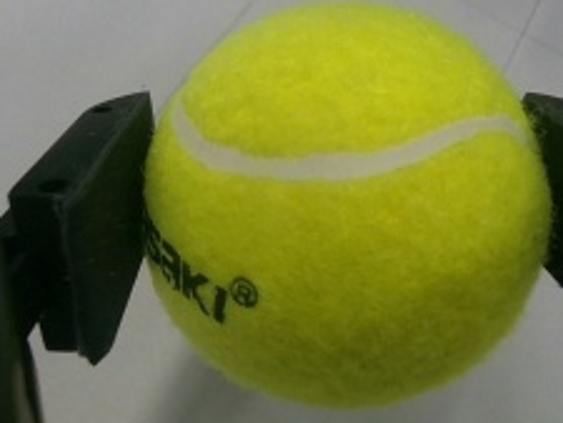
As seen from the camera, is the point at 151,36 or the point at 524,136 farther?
the point at 151,36

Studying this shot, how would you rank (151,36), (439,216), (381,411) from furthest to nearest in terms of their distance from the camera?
(151,36) → (381,411) → (439,216)

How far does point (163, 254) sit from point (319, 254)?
1.13 inches

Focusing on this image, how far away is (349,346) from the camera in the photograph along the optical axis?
80 millimetres

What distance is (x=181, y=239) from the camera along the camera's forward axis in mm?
87

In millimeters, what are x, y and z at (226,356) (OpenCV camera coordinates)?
(-9, 23, 89)

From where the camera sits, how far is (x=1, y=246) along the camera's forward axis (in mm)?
76

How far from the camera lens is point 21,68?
6.96 inches

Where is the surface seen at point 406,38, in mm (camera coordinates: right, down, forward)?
(20, -28, 85)

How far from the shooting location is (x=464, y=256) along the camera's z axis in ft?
0.25

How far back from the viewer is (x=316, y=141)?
7.8cm

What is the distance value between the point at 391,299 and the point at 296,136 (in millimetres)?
27

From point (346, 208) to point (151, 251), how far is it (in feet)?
0.13

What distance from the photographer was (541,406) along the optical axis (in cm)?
15.8

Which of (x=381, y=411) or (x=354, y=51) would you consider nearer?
(x=354, y=51)

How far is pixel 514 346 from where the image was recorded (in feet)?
0.54

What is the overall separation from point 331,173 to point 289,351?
0.03m

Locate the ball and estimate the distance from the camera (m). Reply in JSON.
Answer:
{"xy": [346, 203], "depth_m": 0.076}
